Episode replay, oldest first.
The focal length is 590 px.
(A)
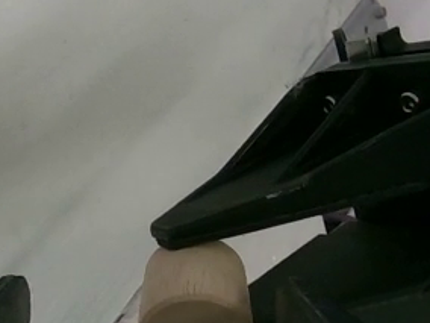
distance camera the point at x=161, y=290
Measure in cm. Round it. 15 centimetres
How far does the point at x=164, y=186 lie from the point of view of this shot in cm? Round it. 36 centimetres
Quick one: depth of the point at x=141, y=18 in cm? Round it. 36 centimetres
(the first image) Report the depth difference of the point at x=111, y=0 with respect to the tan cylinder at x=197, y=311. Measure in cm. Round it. 19 centimetres
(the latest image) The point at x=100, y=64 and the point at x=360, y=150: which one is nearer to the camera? the point at x=360, y=150
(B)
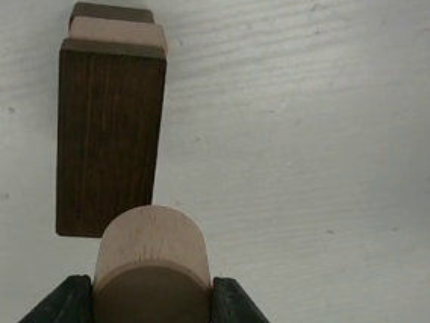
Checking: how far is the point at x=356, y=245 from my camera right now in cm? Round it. 30 centimetres
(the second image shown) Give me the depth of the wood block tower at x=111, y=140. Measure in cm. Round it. 17 centimetres
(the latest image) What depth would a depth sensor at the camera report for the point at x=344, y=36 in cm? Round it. 25 centimetres
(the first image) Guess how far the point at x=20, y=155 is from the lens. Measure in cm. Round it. 28 centimetres
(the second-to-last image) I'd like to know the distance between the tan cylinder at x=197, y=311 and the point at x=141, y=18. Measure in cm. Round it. 25 centimetres
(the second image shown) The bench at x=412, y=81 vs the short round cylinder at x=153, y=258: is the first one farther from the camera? yep
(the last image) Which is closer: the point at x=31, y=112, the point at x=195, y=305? the point at x=195, y=305
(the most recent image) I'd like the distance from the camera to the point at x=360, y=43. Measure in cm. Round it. 26 centimetres
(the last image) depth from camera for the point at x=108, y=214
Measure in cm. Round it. 19 centimetres
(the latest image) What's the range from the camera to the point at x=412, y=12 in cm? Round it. 25 centimetres
